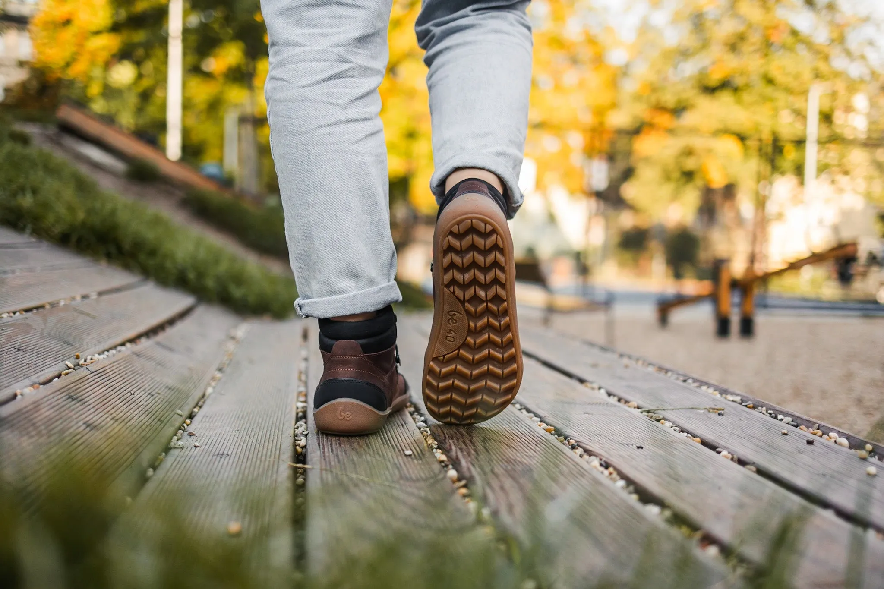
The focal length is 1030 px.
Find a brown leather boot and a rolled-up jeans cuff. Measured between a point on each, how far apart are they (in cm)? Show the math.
Brown leather boot: pixel (472, 309), depth ~ 116.9 cm
Rolled-up jeans cuff: pixel (349, 302), depth ~ 120.1 cm
Offset across the image ~ 14.3 cm
Depth offset = 120.1 - 116.9 = 3.2 cm
Straight-line distance = sqrt(offset across the image**2 + depth offset**2) = sqrt(14.3**2 + 3.2**2) = 14.7 cm
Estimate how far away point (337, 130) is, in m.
1.196
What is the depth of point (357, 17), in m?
1.211
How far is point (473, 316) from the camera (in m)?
1.169
